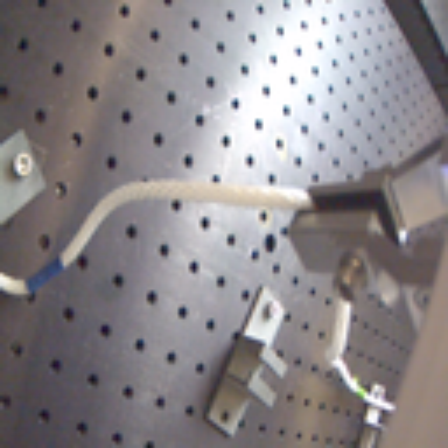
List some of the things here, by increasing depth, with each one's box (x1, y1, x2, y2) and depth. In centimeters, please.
1. metal bracket: [0, 130, 46, 224], 17.8 cm
2. gray metal plate: [0, 0, 444, 448], 22.6 cm
3. metal bracket: [206, 287, 287, 438], 25.2 cm
4. metal bracket: [357, 385, 385, 448], 38.9 cm

